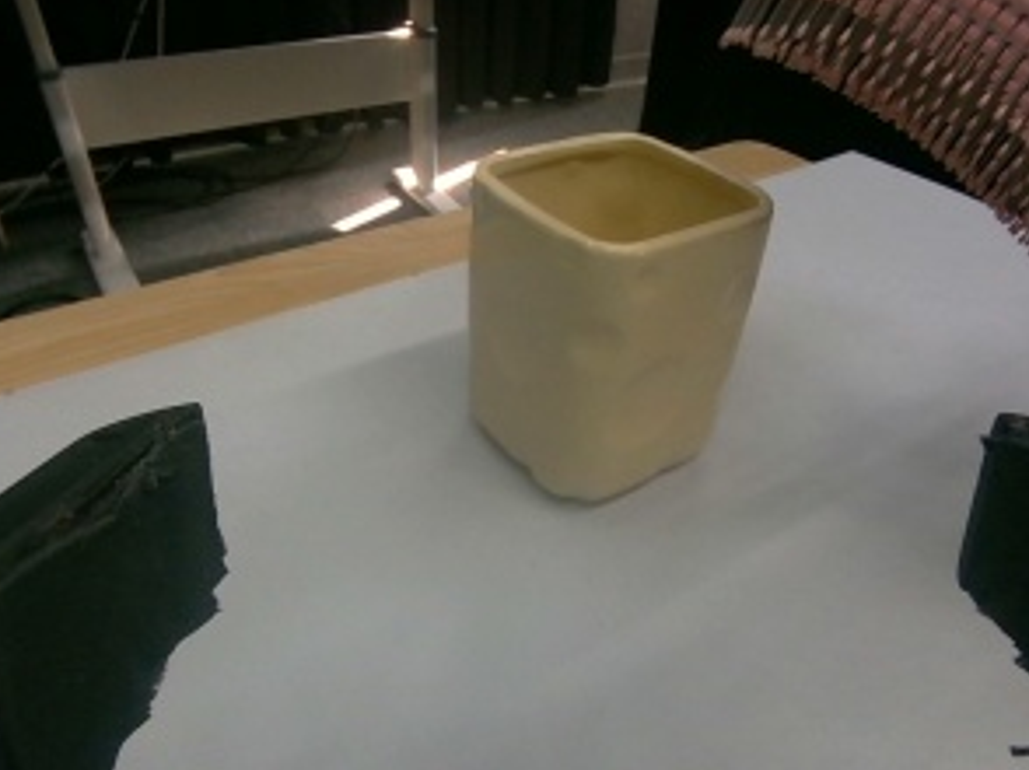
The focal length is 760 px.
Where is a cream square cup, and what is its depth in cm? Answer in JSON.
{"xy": [617, 348], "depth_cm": 23.9}
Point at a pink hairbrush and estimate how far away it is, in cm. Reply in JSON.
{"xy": [999, 71], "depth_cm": 18.6}
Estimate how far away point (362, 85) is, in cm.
168.2
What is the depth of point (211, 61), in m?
1.501
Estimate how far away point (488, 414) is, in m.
0.305
